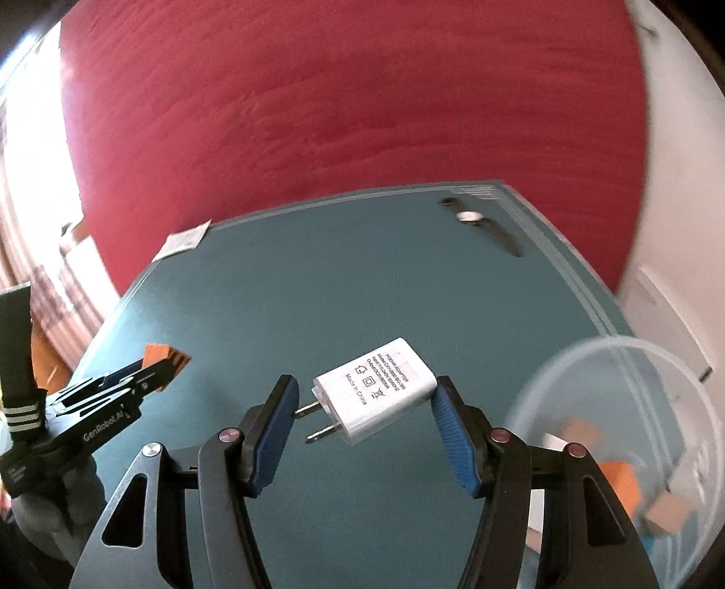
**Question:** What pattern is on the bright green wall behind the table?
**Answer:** The wall is red, with no pattern.

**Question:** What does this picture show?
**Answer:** It shows a gripper holding a white plug adapter over a dark teal table, with a clear container of blocks nearby and a second gripper to the left.

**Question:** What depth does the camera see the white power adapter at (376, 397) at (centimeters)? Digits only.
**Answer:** 10.3

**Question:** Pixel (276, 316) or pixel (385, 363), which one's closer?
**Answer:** pixel (385, 363)

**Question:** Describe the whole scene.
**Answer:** A black gripper with blue inner pads holds a small white object with metal prongs and printed text above a dark teal table. A clear round container with small blocks in it sits at the lower right, and another gripper at the left holds a small orange object. Behind the table is a red wall, with a bright curtained window to the left.

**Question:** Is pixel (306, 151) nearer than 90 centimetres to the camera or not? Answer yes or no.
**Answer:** Yes

